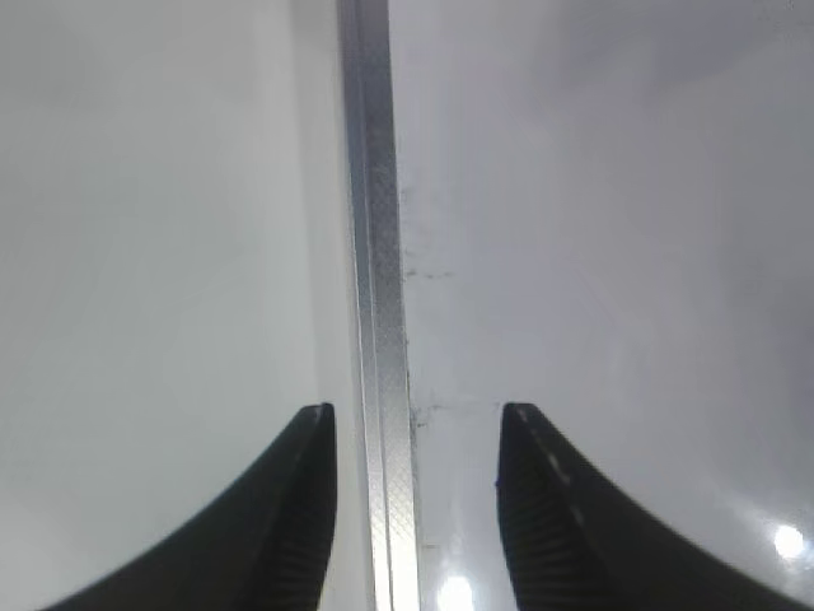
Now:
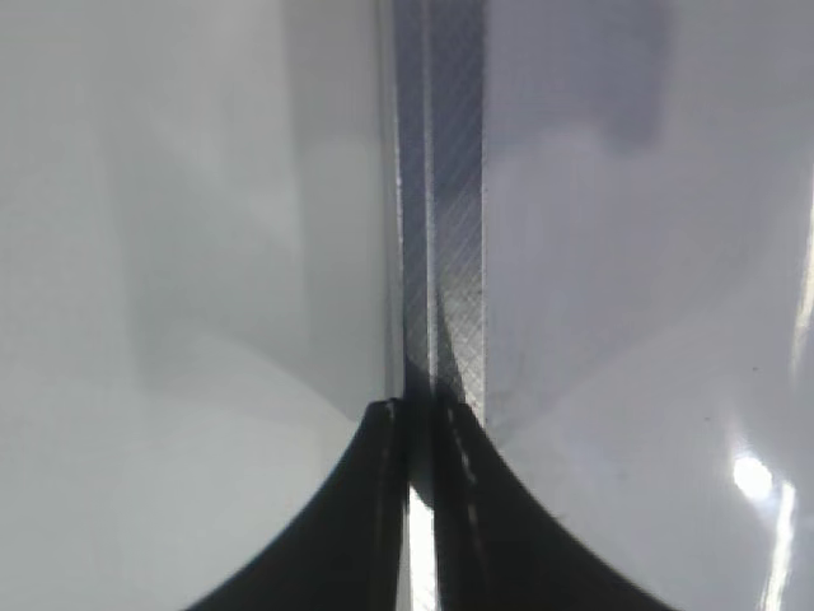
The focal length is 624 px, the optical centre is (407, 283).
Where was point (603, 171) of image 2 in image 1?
[460, 70]
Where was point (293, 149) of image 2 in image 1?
[284, 54]
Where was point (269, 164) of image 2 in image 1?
[271, 62]
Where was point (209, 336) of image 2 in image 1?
[235, 162]
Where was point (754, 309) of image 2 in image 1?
[560, 157]
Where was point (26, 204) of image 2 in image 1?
[141, 80]
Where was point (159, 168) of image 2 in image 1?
[212, 63]
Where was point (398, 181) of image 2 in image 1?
[342, 71]
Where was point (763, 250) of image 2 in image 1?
[561, 120]
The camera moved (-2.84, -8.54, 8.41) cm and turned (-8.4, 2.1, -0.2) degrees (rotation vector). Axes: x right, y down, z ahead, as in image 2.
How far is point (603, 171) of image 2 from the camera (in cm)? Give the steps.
Match in image 1: (460, 70)
Lens distortion: small
Without the rotation = (460, 70) rotated by (8.4, -2.1, 0.2) degrees = (441, -37)
Disparity in y = -37 − 171 = -208 px
Pixels from centre = -37 − 283 = -320 px
Depth = (focal length × move down − pixels from centre × move ahead) ÷ disparity = (624 × (-8.54) − (-320) × 8.41) ÷ (-208) = (-5328.96 − (-2691.2)) ÷ (-208) = -2637.76 ÷ (-208) = 12.7 cm
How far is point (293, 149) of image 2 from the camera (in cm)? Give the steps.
Match in image 1: (284, 54)
Lens distortion: small
Without the rotation = (284, 54) rotated by (8.4, -2.1, 0.2) degrees = (252, -60)
Disparity in y = -60 − 149 = -209 px
Pixels from centre = -60 − 283 = -343 px
Depth = (focal length × move down − pixels from centre × move ahead) ÷ disparity = (624 × (-8.54) − (-343) × 8.41) ÷ (-209) = (-5328.96 − (-2884.63)) ÷ (-209) = -2444.33 ÷ (-209) = 11.7 cm
